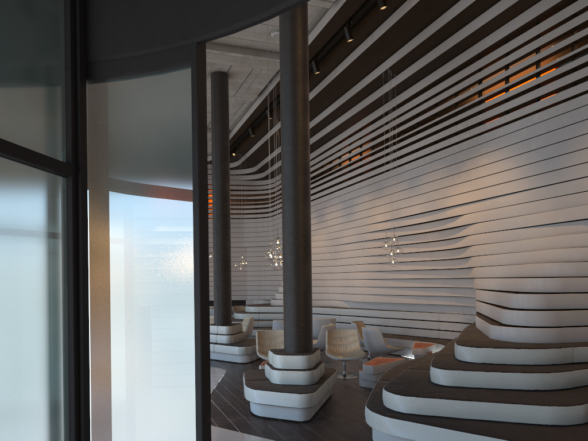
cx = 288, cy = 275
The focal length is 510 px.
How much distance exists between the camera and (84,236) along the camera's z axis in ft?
5.98

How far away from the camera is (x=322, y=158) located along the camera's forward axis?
14331 millimetres

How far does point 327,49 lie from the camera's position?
978 centimetres

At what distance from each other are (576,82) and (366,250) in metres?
5.94

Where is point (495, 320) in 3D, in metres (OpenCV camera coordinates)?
(2.68, 0.59, 6.54)

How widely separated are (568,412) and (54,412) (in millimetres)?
4092

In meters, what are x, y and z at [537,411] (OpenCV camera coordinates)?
(2.11, 1.15, 4.28)

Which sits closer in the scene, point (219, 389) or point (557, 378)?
point (557, 378)

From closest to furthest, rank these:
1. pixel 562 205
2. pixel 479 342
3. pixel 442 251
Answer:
pixel 479 342
pixel 562 205
pixel 442 251

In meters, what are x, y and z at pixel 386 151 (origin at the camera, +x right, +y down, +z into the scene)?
(2.11, -2.65, 10.89)

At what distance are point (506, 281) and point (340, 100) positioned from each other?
253 inches

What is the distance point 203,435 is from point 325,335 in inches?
315

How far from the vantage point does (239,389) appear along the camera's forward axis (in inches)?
300

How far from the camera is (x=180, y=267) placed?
1776mm

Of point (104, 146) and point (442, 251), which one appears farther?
point (442, 251)

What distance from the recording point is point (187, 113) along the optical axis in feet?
5.79

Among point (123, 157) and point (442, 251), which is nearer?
point (123, 157)

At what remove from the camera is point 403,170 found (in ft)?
33.6

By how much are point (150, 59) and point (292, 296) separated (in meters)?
4.73

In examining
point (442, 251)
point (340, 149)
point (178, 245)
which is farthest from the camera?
point (340, 149)

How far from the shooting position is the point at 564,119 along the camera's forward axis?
21.9 feet

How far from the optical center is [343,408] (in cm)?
642

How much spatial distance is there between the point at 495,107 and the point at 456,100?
93 centimetres
